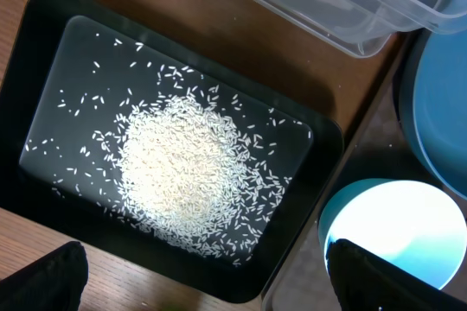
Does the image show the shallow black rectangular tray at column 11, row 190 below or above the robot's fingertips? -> above
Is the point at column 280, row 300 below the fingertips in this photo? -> yes
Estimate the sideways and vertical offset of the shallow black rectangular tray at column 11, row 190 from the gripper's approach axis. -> left by 0.181 m, down by 0.071 m
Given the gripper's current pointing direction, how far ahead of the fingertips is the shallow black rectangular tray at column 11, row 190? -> 0.148 m
